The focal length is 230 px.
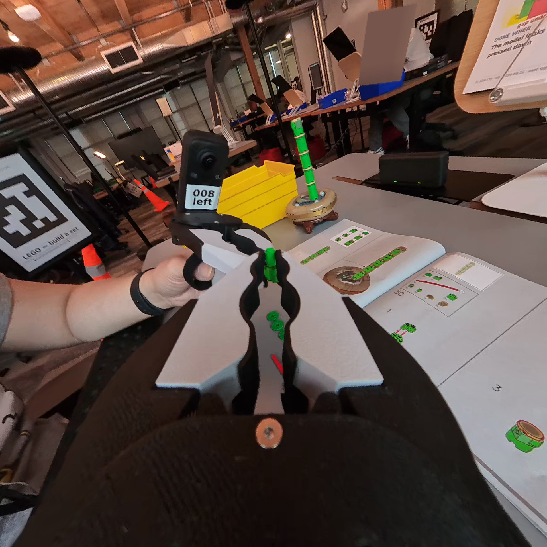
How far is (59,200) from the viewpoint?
0.703 metres

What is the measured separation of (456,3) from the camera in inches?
187.22

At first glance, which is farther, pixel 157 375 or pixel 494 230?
pixel 494 230

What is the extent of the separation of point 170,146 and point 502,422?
4.648 metres

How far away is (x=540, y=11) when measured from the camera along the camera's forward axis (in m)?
0.228

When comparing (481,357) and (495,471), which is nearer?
(495,471)

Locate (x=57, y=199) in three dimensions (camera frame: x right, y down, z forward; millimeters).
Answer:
(-659, -224, 699)

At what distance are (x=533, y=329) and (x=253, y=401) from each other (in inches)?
9.81

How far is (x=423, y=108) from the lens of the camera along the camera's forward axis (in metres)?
2.235

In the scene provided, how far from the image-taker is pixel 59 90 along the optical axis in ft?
14.759

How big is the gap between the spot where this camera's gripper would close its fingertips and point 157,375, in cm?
10.2

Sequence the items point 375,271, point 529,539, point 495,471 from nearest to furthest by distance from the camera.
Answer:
1. point 529,539
2. point 495,471
3. point 375,271

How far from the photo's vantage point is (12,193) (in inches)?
24.42

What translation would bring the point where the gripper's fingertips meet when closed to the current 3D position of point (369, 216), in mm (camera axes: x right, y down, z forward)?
(179, -92, 271)

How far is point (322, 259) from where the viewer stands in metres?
0.369

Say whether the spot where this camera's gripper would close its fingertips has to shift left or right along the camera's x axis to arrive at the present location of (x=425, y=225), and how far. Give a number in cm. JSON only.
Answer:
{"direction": "right", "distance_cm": 23.0}

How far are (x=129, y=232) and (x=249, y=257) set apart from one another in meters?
4.804

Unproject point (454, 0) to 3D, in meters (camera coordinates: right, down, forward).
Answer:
(3.715, -5.589, 4.702)

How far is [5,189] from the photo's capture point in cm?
60.9

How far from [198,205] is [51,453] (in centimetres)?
34.2

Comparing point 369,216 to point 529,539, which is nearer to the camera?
point 529,539

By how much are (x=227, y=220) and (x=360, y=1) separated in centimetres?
719.8

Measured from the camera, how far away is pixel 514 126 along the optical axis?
2.255 metres

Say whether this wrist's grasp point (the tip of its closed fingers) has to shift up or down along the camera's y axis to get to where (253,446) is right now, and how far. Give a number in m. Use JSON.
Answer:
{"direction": "down", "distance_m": 0.050}

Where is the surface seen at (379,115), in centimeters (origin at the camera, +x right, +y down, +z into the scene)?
(119.6, -178.5, 259.3)

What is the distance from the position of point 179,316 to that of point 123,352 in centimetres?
30.5

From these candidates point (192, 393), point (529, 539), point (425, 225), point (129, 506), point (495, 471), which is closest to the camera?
point (129, 506)
